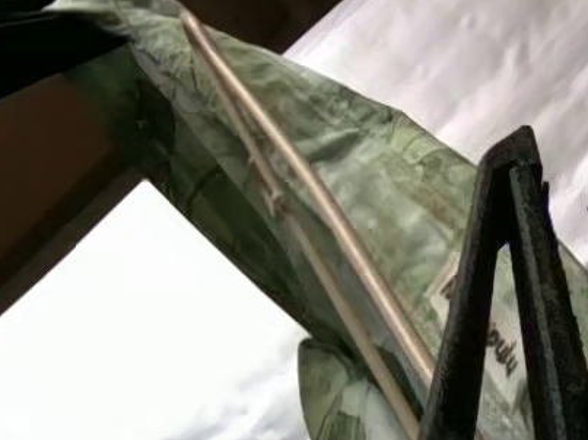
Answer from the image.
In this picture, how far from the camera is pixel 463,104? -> roughly 0.864 m
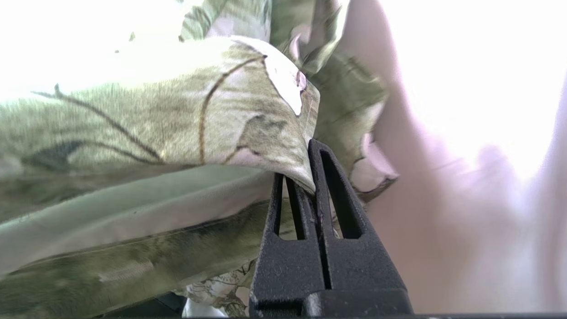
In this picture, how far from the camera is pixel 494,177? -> roughly 0.172 m
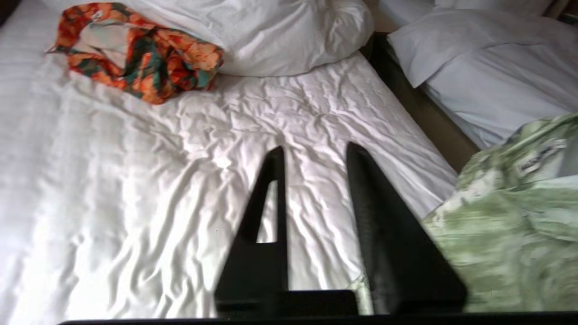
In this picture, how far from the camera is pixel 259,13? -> roughly 0.816 m
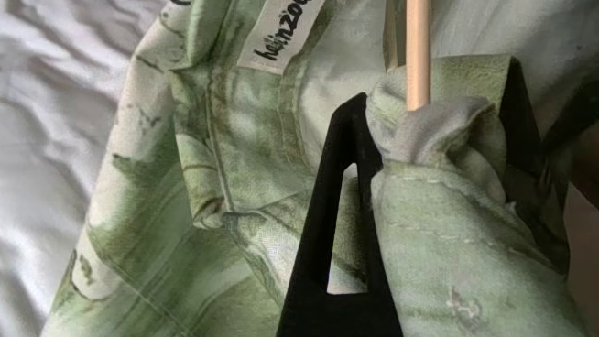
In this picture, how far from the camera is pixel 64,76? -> roughly 0.506 m
